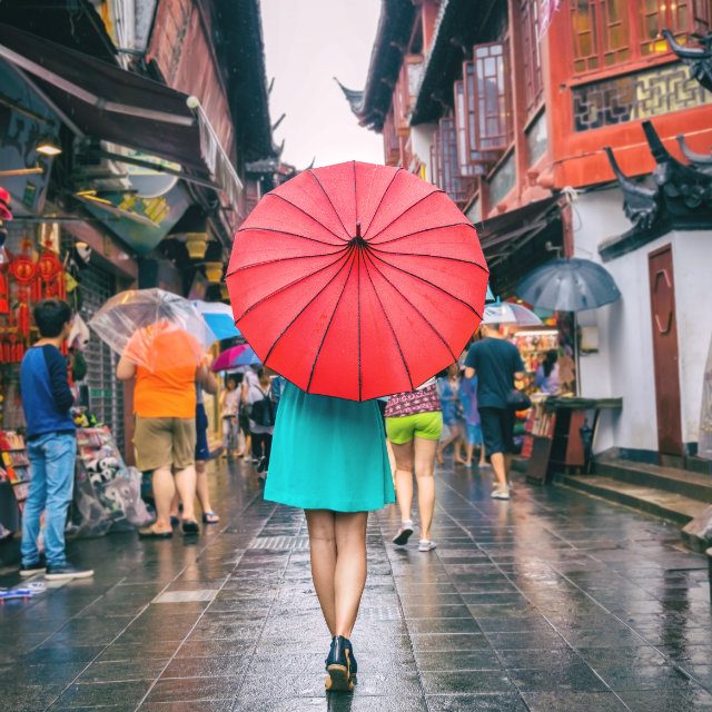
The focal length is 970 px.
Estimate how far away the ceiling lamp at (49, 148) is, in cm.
843.0
